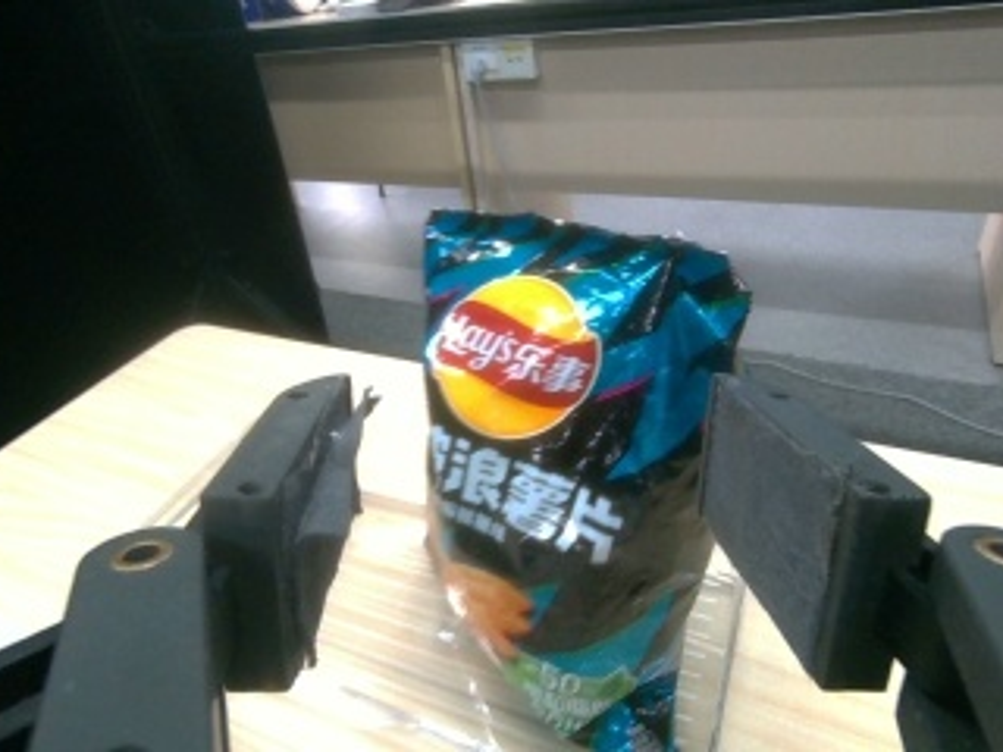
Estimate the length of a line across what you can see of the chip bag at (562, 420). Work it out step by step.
True size ≈ 17.4 cm
Edges: (520, 687), (594, 226)
Apparent size = √((594 − 520)² + (687 − 226)²) = 467 px
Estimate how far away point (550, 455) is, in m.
0.228
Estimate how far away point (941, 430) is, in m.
1.279
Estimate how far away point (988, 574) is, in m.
0.060
